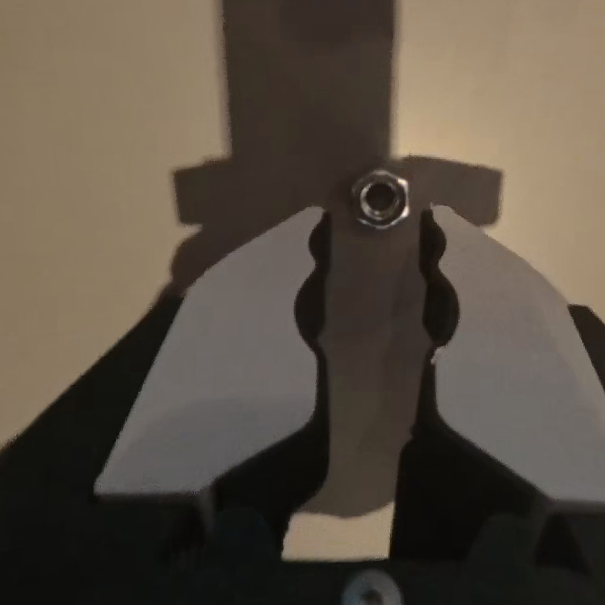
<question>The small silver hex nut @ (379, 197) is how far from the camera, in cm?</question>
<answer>It's roughly 15.4 cm from the lens.</answer>
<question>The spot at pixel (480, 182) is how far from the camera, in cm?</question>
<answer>It's roughly 14.9 cm from the lens.</answer>
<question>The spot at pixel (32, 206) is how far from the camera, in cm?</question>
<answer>It's roughly 16.8 cm from the lens.</answer>
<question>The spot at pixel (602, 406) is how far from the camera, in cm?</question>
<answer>It's roughly 7.0 cm from the lens.</answer>
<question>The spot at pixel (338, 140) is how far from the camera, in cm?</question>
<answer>It's roughly 14.9 cm from the lens.</answer>
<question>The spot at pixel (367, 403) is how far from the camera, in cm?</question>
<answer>It's roughly 18.2 cm from the lens.</answer>
